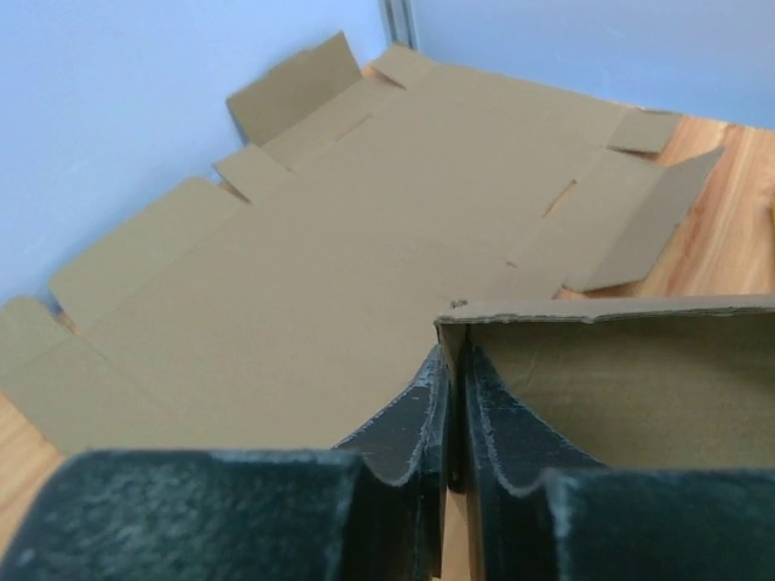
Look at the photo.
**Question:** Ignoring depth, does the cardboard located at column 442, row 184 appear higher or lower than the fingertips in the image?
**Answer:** Higher.

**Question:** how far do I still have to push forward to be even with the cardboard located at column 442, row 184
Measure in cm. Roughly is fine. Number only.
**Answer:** 32

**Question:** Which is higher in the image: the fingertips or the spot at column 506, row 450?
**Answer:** The fingertips.

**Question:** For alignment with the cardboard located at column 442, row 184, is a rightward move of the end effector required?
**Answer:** No.

